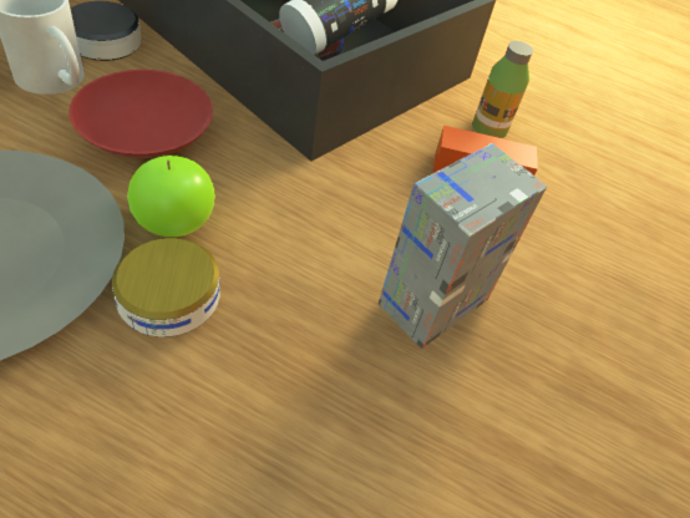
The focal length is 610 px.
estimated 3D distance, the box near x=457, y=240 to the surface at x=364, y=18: 38.5 cm
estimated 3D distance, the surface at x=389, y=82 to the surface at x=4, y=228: 41.4 cm
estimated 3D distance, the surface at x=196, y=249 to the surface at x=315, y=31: 29.2 cm
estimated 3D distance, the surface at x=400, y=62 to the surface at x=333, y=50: 12.9 cm
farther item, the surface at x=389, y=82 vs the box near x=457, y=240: The surface at x=389, y=82
